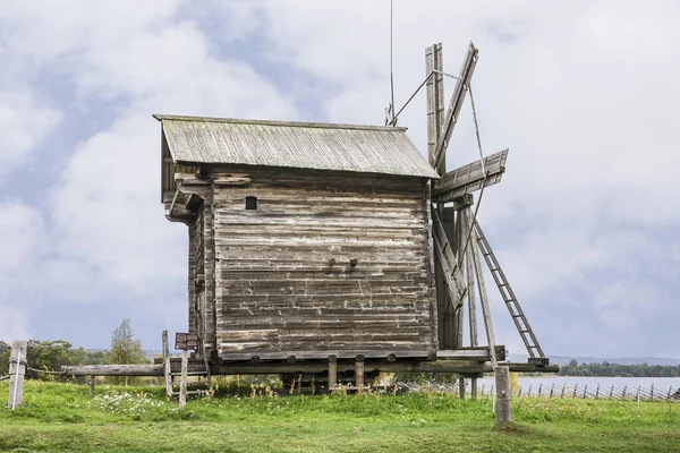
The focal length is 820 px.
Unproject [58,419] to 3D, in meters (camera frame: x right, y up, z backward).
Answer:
(-6.56, -4.50, -19.06)

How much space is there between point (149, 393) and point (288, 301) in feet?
18.0

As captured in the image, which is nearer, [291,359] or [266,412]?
[266,412]

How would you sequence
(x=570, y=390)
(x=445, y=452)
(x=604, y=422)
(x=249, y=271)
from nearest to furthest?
(x=445, y=452), (x=604, y=422), (x=249, y=271), (x=570, y=390)

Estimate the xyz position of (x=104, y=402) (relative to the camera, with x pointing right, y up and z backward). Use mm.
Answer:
(-6420, -4811, -22344)

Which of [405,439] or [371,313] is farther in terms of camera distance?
[371,313]

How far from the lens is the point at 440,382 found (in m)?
55.2

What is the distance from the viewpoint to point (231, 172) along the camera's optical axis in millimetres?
25609

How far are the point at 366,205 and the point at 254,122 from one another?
221 inches

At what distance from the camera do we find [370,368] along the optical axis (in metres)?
26.6

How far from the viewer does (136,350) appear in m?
43.0

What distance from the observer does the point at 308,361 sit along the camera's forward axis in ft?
85.6

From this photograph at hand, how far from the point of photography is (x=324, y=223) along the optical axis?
26328 mm

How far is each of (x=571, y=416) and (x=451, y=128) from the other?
1167 cm

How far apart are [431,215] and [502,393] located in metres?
11.5

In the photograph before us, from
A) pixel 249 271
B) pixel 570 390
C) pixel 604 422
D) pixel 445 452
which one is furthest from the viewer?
pixel 570 390

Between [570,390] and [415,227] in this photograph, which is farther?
[570,390]

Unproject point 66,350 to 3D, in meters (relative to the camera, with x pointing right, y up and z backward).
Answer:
(-16.23, -7.36, -48.53)

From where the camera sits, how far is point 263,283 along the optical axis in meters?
25.3

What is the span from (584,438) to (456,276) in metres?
11.2

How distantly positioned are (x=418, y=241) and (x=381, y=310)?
2677mm

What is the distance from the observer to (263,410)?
21922 millimetres

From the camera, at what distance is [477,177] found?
90.4 feet
